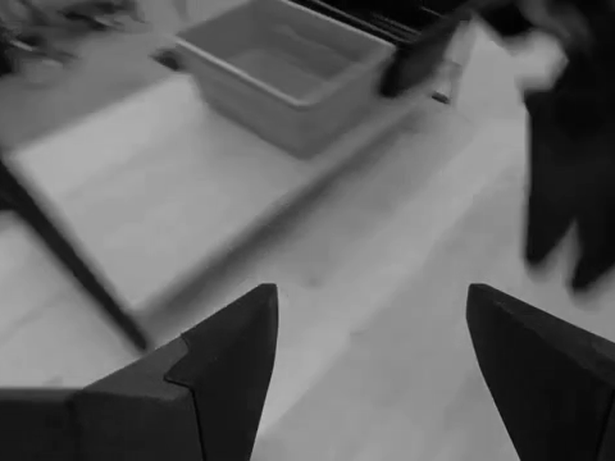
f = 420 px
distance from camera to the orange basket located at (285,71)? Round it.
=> 41 cm
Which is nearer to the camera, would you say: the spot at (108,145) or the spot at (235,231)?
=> the spot at (235,231)
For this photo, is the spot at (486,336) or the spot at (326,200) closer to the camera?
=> the spot at (486,336)
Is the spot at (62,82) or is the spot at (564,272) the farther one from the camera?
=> the spot at (62,82)
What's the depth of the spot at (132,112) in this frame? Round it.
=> 38 cm
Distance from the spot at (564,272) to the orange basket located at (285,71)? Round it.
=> 31 cm
